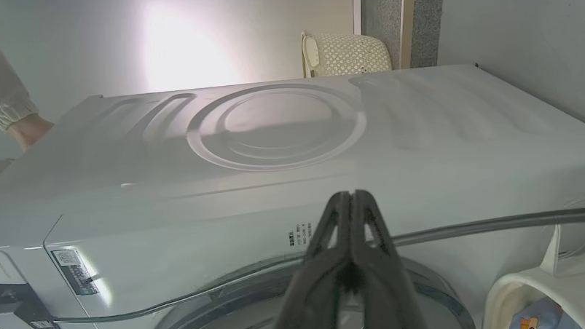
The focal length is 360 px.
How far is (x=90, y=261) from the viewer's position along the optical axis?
340 mm

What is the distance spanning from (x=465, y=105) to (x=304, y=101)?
0.22 m

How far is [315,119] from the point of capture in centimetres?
46.4

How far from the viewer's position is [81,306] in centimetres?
37.0

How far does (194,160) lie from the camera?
0.41 metres

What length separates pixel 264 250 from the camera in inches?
13.33

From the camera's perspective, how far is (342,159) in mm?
376

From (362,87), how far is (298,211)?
11.47 inches

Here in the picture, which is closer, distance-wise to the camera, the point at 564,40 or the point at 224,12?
the point at 564,40

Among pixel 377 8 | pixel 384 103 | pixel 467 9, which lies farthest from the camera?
pixel 377 8

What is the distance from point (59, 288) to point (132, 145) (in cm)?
17.2

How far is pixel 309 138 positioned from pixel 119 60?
791 mm

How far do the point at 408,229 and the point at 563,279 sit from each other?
0.15 m

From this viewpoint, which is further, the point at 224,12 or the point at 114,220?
the point at 224,12

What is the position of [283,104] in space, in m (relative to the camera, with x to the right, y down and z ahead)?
(-0.012, -0.086, 0.515)

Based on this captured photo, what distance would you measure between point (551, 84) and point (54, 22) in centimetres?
111.2

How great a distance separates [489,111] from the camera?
42.9 cm

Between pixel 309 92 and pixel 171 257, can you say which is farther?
pixel 309 92

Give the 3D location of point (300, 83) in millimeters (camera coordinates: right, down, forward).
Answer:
(13, -132, 581)

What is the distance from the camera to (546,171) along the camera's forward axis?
319 mm

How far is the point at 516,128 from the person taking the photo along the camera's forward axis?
0.38 m

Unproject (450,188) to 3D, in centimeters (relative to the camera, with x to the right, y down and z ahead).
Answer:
(14.7, 2.3, 31.9)

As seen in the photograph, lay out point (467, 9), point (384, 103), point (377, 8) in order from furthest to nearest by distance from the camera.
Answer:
point (377, 8) > point (467, 9) > point (384, 103)
